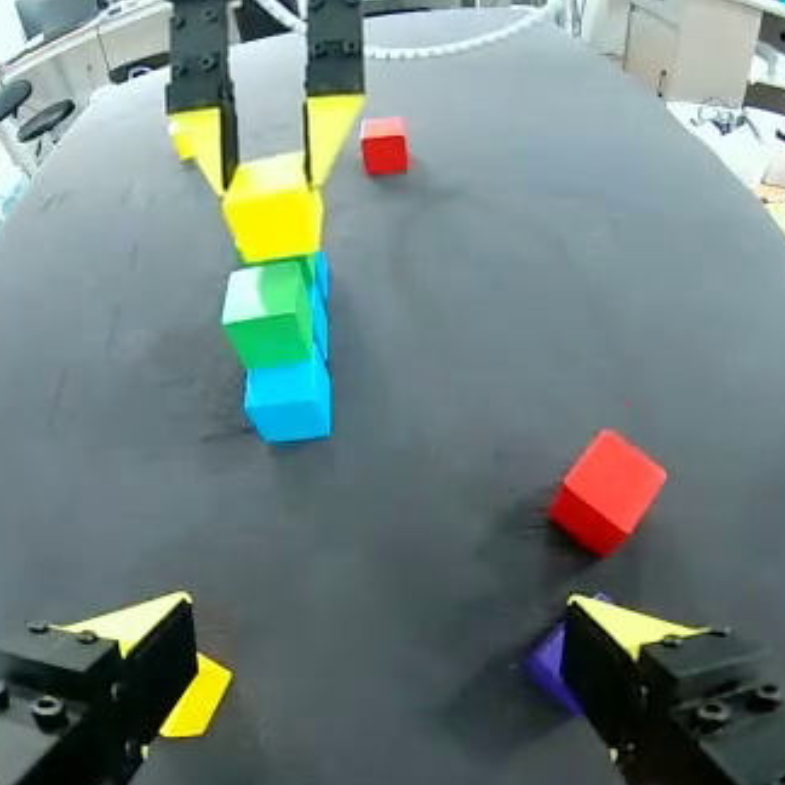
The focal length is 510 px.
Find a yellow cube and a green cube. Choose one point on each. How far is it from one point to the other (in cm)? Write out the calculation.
Yellow cube: at (270, 202), depth ≈ 17.0 cm
Green cube: at (265, 316), depth ≈ 18.4 cm
Gap across the image ≈ 4.0 cm
Depth gap = 18.4 − 17.0 = 1.4 cm
Straight-line distance = √(gap across the image² + depth gap²) = √(4.0² + 1.4²) = 4.2 cm
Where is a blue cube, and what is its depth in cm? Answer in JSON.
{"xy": [287, 396], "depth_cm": 20.0}
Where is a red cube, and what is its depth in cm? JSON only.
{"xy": [614, 480], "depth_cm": 16.5}
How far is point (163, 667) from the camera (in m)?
0.085
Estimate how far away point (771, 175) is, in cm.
139.4
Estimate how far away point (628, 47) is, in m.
1.512
